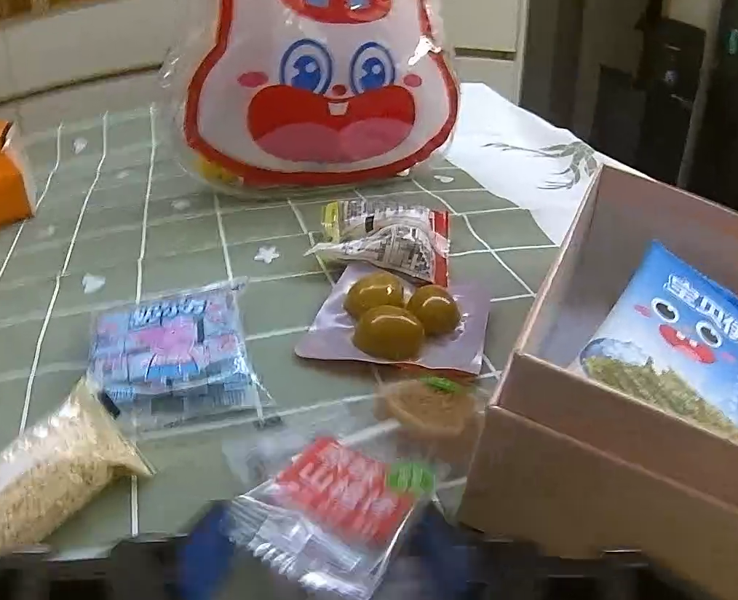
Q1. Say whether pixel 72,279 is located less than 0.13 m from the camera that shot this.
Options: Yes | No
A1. No

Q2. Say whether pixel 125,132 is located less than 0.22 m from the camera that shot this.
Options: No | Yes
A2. No

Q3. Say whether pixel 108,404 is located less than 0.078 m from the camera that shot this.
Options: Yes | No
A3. No

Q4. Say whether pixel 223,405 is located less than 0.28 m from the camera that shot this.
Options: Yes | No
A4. Yes

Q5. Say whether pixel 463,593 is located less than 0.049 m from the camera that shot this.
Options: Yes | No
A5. No

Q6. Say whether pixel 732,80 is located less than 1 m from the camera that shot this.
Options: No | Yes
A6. No

